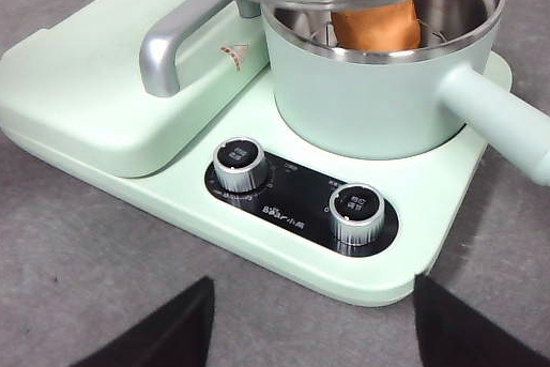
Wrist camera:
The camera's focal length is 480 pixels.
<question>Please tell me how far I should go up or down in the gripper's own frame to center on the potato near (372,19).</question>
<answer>You'd move 5.4 cm up.</answer>
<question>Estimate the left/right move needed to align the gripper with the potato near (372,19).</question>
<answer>Should be 3.8 cm to the right.</answer>
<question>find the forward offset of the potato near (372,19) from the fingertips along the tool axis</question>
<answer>About 21.5 cm, forward only.</answer>
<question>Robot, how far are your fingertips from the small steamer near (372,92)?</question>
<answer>Close to 18.4 cm.</answer>
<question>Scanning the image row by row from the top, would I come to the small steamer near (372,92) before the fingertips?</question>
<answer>Yes.</answer>
